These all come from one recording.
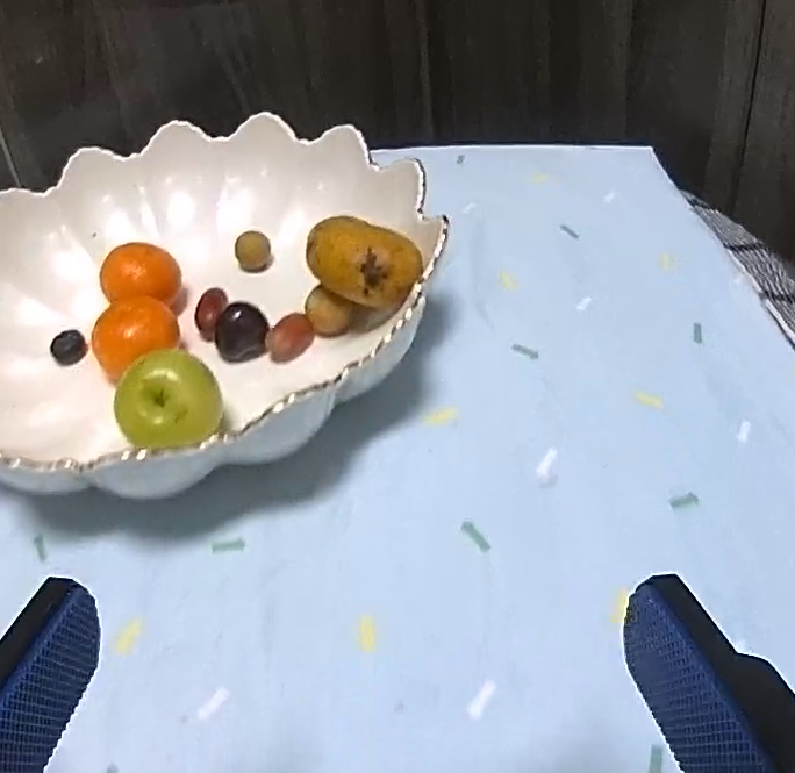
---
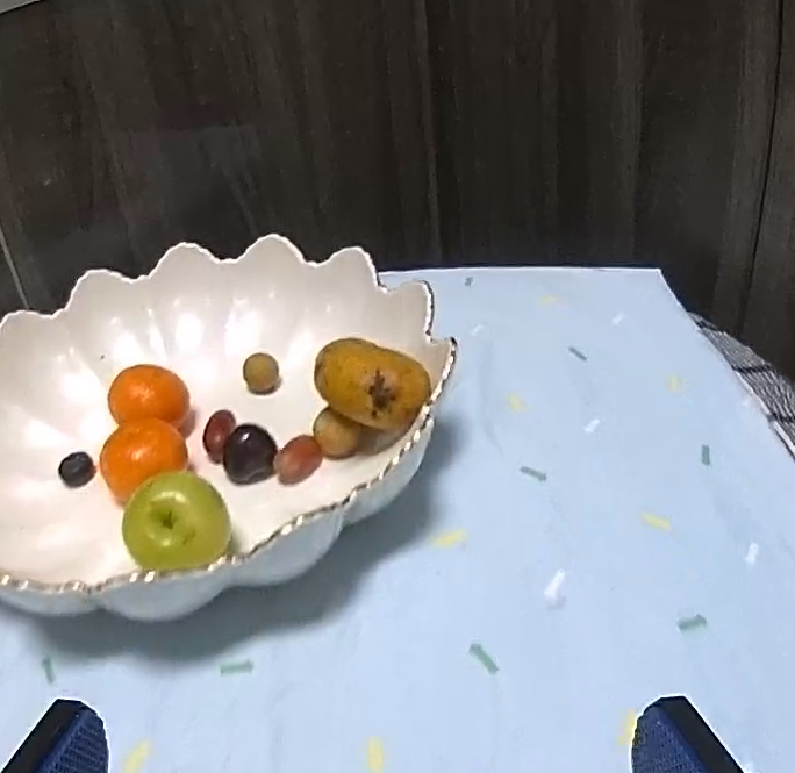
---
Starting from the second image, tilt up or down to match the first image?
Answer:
Down
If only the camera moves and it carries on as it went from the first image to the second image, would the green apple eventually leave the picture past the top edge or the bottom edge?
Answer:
The bottom edge
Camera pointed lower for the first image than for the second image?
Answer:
Yes
